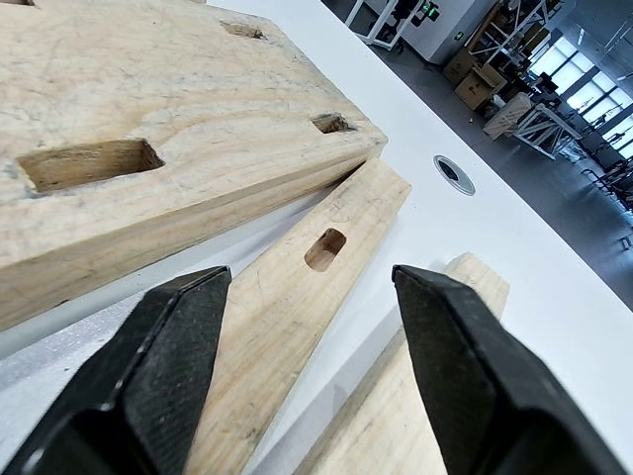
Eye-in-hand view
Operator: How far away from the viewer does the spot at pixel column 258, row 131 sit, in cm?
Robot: ~13.6 cm
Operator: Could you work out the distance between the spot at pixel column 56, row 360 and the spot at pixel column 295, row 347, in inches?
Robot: ~2.6 in
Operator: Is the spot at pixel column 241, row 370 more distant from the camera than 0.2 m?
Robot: No
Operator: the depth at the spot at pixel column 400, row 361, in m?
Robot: ~0.111 m
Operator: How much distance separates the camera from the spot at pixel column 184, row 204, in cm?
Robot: ~9.4 cm
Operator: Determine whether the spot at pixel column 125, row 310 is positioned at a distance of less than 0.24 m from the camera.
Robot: Yes
